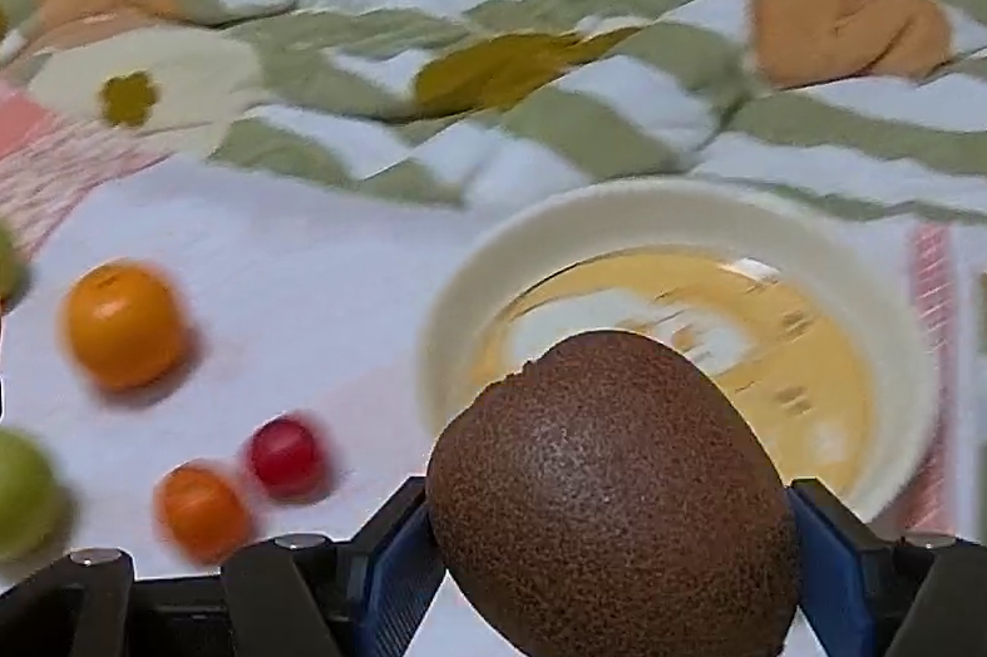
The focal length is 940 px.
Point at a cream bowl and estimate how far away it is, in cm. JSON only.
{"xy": [546, 270], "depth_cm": 40.9}
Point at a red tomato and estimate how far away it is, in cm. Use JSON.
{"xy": [289, 454], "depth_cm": 32.9}
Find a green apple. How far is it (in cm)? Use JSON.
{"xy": [0, 492], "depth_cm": 28.9}
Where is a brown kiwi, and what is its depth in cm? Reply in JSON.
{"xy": [615, 523], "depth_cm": 11.6}
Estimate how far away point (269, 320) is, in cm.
40.6
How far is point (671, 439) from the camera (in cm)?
12.3
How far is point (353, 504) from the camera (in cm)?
33.7
